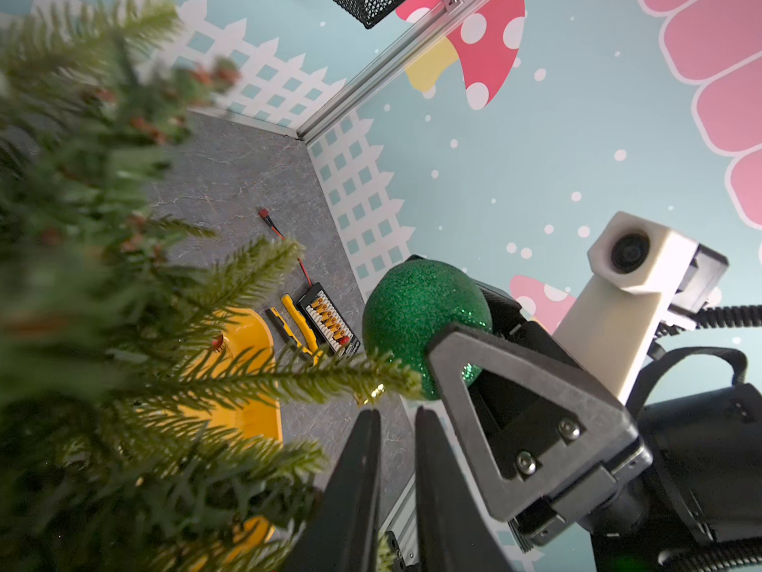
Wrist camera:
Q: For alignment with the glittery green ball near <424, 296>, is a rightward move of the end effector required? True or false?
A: true
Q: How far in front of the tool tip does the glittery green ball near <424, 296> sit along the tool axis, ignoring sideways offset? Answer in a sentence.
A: Counting only the direction the gripper points, the glittery green ball near <424, 296> is ahead of the jaw tips by 52 millimetres.
